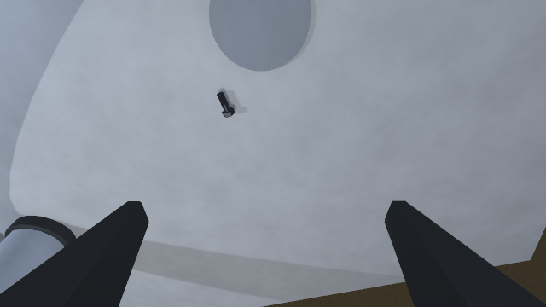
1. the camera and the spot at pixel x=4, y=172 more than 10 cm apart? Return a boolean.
true
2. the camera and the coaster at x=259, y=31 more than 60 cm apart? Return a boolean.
false
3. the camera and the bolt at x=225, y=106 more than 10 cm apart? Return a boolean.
true
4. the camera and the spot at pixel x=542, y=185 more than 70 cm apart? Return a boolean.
false
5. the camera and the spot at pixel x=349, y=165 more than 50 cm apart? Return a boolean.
false
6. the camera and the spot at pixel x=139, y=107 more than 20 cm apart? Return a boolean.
true
